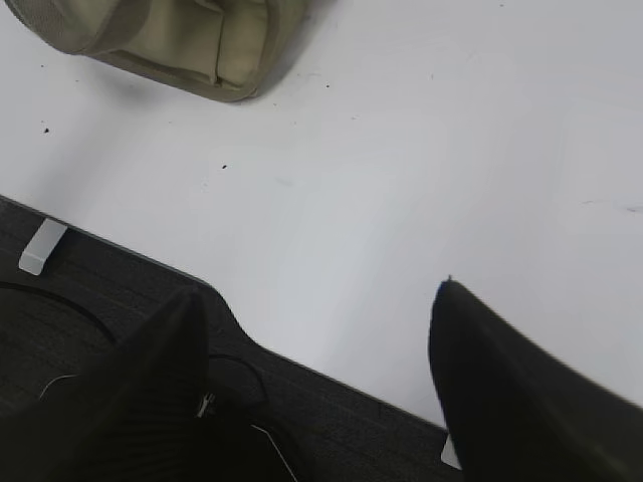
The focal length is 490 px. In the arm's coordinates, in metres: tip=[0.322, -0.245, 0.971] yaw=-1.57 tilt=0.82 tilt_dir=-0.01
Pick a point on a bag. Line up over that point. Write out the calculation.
Bag: pixel (213, 49)
Going straight down, the gripper lands at: (310, 414)
Offset right in the picture ≈ -0.070 m
Offset up in the picture ≈ 0.231 m
Picture right, in the arm's axes = (cos(yaw), sin(yaw)) = (cos(-1.57), sin(-1.57)) = (0.001, -1.000)
Picture up, in the arm's axes = (-sin(yaw), cos(yaw)) = (1.000, 0.001)
Move = offset right × picture right + offset up × picture up = -0.070 × (0.001, -1.000) + 0.231 × (1.000, 0.001) = (0.231, 0.070) m
Goal = tip + move = (0.322, -0.245) + (0.231, 0.070) = (0.553, -0.175) m
Distance to move = √(0.231² + 0.070²) = 0.241 m
Lined up already (within 0.02 m)? 0.241 ≥ 0.02, so no
